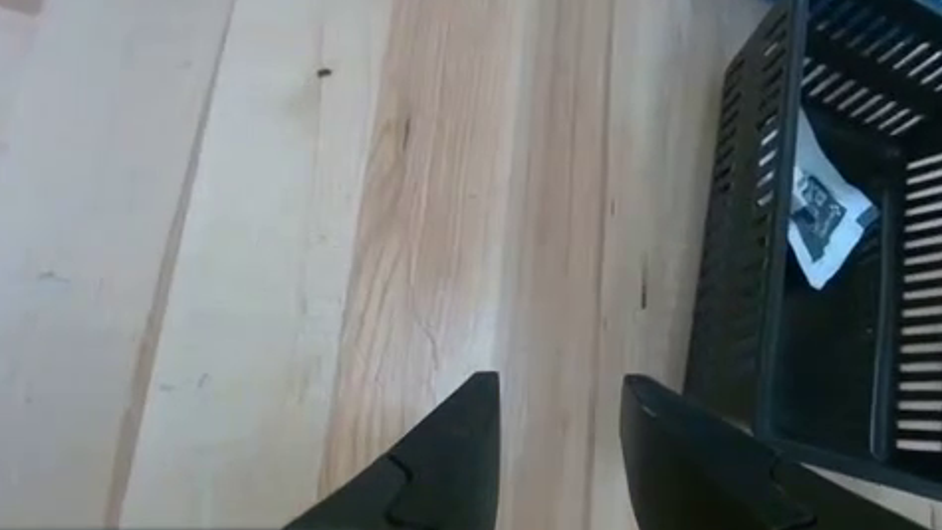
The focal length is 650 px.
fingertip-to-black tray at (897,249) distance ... 7.8 inches
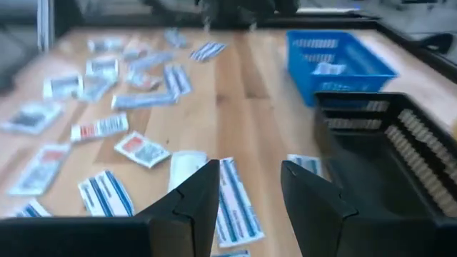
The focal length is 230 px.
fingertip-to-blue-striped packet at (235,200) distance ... 4.5 inches
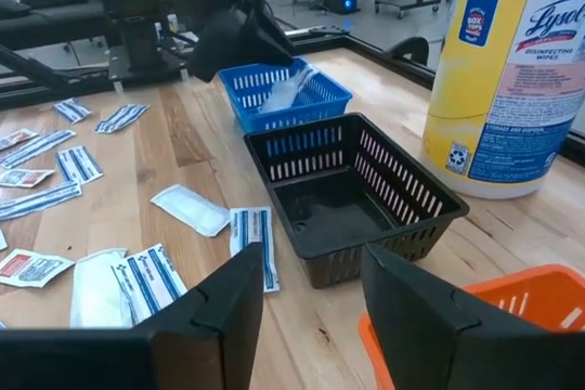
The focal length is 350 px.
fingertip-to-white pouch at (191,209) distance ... 8.8 inches
